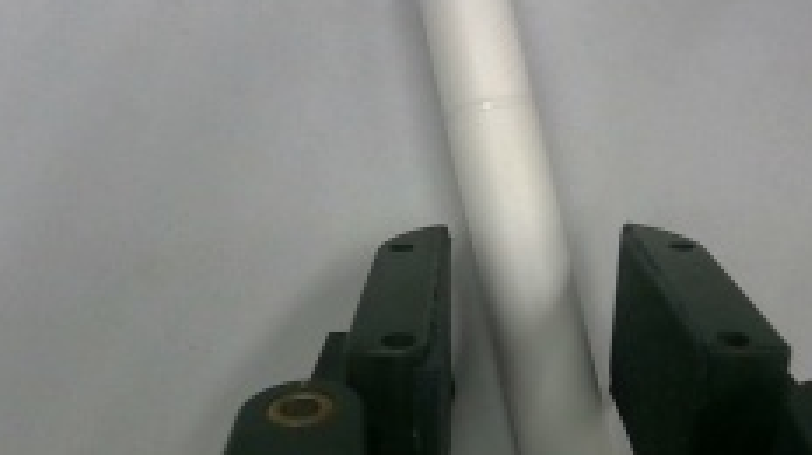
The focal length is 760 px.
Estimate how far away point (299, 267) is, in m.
0.109
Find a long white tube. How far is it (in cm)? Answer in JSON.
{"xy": [558, 411], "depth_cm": 10.6}
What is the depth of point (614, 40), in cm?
11.8
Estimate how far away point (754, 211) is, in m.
0.120
